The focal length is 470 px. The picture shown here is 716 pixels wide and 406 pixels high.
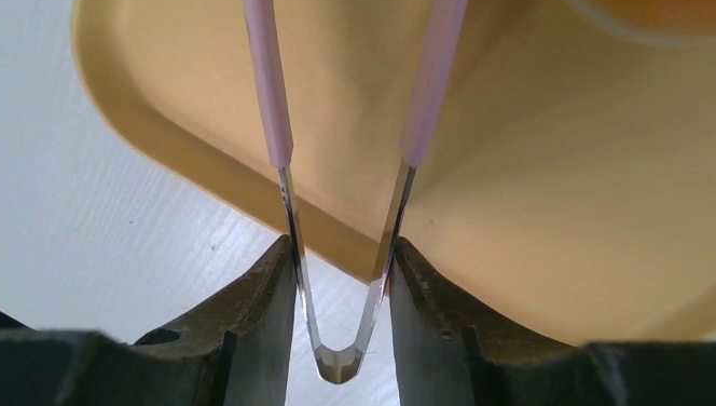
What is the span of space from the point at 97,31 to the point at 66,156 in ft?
0.205

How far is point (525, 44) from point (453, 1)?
0.029 metres

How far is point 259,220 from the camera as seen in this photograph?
0.162 meters

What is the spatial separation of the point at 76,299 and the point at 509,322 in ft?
0.752

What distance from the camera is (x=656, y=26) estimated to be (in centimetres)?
8.8

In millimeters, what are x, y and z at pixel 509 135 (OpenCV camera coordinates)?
(45, -20, 139)

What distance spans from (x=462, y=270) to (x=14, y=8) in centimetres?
17.9

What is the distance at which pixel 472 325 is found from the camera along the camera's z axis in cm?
8.2

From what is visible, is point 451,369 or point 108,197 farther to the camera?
point 108,197

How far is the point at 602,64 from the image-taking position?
12.3 cm

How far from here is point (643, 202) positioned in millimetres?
142

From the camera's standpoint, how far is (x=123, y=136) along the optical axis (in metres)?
0.154

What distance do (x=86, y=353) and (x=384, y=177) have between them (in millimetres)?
127

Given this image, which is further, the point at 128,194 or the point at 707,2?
the point at 128,194

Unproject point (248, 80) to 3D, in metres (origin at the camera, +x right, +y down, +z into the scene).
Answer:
(-0.035, -0.039, 0.146)

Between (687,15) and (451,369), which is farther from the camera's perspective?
(687,15)

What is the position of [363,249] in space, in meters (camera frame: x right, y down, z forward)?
(0.002, 0.017, 0.172)

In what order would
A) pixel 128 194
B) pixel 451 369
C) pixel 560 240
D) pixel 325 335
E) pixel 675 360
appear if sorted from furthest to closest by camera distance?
pixel 325 335 → pixel 128 194 → pixel 560 240 → pixel 451 369 → pixel 675 360

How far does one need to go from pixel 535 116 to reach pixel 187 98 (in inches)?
4.37

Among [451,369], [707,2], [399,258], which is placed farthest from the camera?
[399,258]

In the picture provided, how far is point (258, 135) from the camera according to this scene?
157mm

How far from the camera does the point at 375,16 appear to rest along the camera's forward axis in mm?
127

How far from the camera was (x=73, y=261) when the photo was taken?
21.8 centimetres
